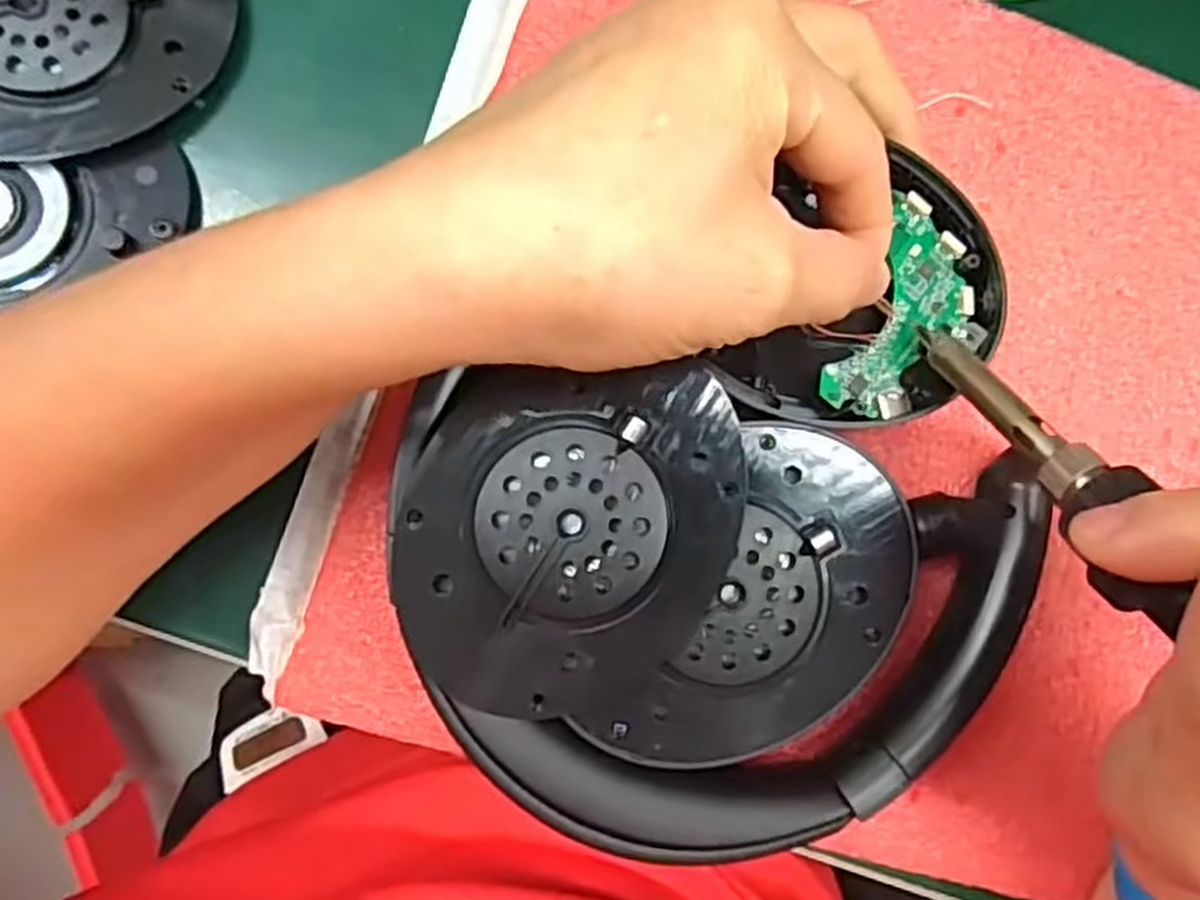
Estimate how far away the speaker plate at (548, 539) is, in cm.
19.9
